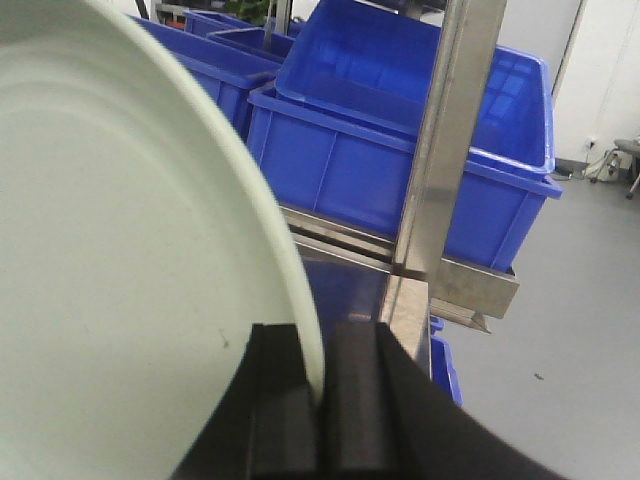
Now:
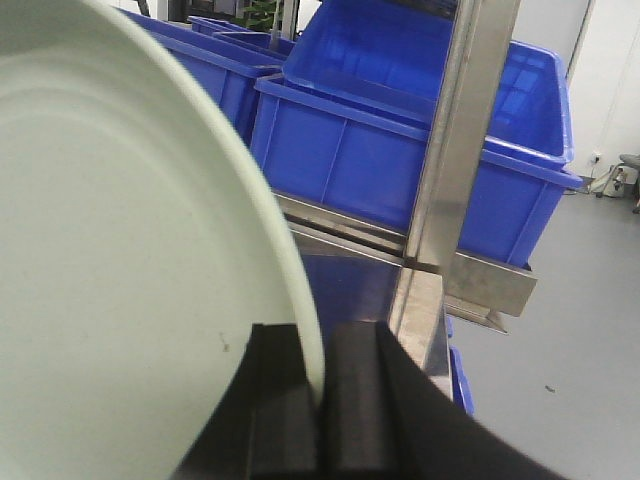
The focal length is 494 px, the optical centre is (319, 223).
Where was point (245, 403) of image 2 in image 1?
on the gripper
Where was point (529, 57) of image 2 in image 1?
[516, 63]
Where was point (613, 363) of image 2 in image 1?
[601, 350]
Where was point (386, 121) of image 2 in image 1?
[375, 134]
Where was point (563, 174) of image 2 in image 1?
[544, 184]
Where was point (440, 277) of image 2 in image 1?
[426, 284]
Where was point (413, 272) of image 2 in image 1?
[400, 280]
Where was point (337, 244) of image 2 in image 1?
[328, 251]
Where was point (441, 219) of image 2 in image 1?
[427, 229]
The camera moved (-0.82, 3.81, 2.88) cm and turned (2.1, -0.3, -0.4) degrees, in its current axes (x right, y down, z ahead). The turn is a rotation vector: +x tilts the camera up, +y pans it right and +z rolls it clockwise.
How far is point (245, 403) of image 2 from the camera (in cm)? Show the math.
In image 1: it moves with the camera, so can't triangulate
Depth by eye ≈ 8.4 cm
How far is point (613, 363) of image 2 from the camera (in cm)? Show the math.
In image 1: (601, 350)
Lens distortion: small
Without the rotation = (601, 350) rotated by (-2.1, 0.3, 0.4) degrees = (606, 372)
Disparity in y = 372 − 363 = 9 px, too small to triangulate
Depth by eye ≈ 174.4 cm
